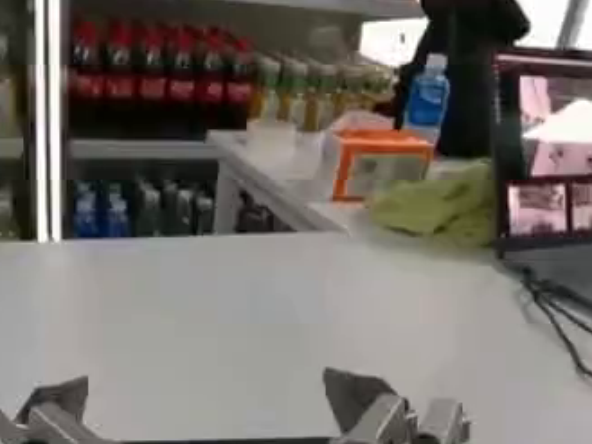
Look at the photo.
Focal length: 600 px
The distance separating the surface at (556, 53) and the surface at (398, 128) is roughly 0.56m.
In this image, the surface at (425, 164) is behind the surface at (556, 53) by roughly 0.13m.
From the lens, the surface at (398, 128) is about 1.35m away.
The depth of the surface at (197, 263) is 0.60m.
The camera depth at the surface at (260, 266) is 0.62m.
Between the surface at (331, 417) and the surface at (157, 121), the lens is nearest to the surface at (331, 417).
